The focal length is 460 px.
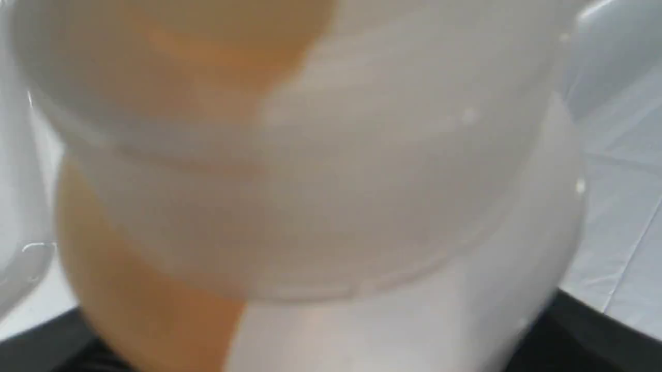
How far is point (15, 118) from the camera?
0.226m

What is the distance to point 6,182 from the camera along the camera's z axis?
0.233 meters

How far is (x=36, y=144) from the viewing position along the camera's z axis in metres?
0.242

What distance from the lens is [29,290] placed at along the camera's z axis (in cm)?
26.8

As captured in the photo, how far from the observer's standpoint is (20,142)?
0.234m

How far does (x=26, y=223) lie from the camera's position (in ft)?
0.830

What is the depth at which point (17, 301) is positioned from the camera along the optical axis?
0.858ft

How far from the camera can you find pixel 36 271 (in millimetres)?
270
